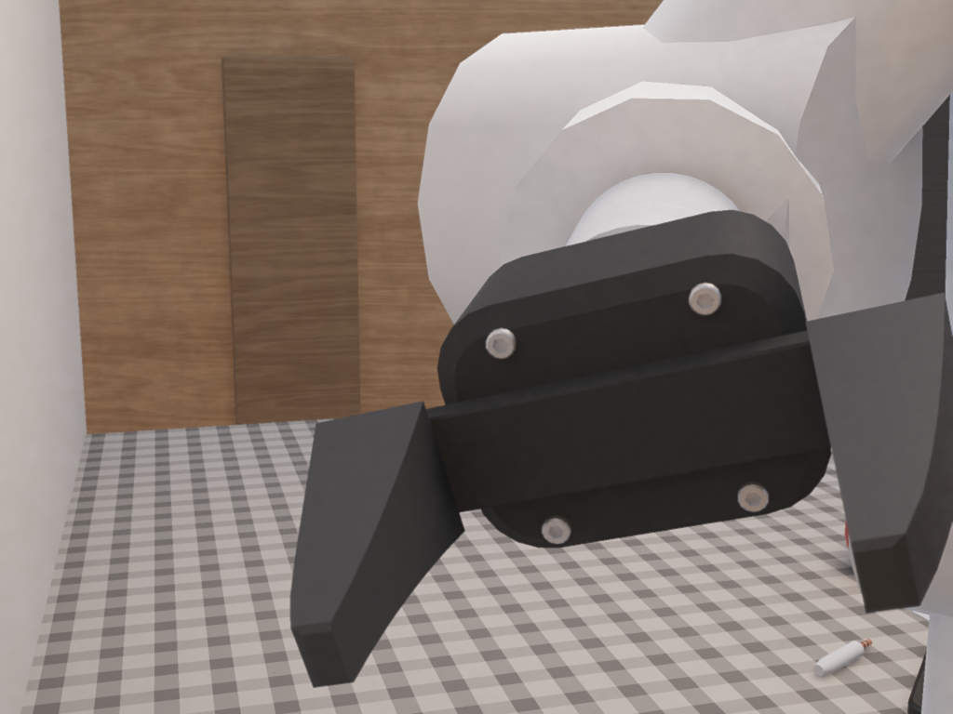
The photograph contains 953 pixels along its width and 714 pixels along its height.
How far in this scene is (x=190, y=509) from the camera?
0.86 metres

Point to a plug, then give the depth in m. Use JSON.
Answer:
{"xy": [840, 657], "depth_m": 0.598}

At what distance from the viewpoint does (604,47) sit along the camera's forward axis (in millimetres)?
325

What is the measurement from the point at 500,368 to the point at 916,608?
26.7 cm

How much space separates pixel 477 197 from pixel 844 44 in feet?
0.35

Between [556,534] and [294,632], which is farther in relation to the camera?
[556,534]

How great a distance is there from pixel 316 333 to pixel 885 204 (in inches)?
109.00

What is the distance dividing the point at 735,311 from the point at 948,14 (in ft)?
0.54

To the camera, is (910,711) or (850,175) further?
(910,711)

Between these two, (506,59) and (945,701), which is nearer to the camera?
(506,59)

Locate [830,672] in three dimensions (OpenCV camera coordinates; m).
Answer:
(0.183, 0.163, 0.592)

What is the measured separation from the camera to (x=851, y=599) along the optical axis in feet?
2.27

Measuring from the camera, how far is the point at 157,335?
3086 millimetres

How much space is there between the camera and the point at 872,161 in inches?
12.43

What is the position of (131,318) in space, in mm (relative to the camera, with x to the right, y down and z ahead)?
(-928, -104, 3078)

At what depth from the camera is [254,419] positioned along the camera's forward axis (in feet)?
9.98

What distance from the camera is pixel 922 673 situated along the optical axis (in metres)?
0.58

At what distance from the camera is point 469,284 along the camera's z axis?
34.1 centimetres
